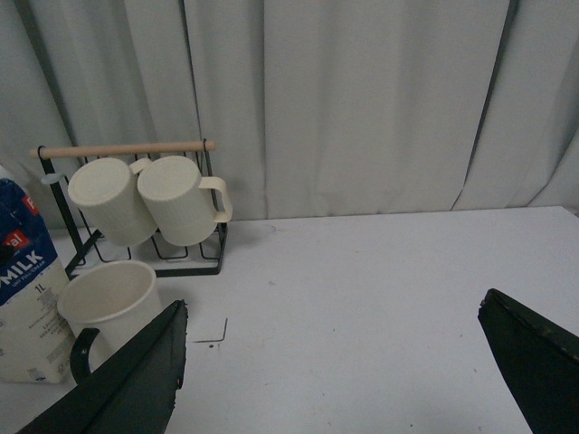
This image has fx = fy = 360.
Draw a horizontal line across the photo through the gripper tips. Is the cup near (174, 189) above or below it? The cup near (174, 189) appears above the gripper tips in the photo.
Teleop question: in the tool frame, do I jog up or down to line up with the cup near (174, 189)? Move down.
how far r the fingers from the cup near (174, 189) Estimated at 36.2 cm.
